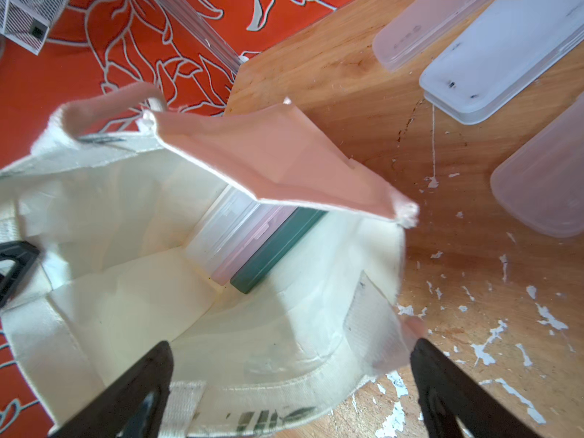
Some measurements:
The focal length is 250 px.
Looking through the camera, the spot at pixel <478, 303> is about 0.22 m away.
The distance from the camera to the spot at pixel <441, 180> is 0.27 m.
The camera sees the spot at pixel <173, 23> at a depth of 0.63 m.
The spot at pixel <91, 58> is more remote from the camera than the spot at pixel <362, 124> by 0.16 m.
The distance separating the spot at pixel <478, 303> and the spot at pixel <91, 58> is roughly 0.78 m.
Measured from the camera, the farther of the spot at pixel <312, 16> and the spot at pixel <56, 362> is the spot at pixel <312, 16>.
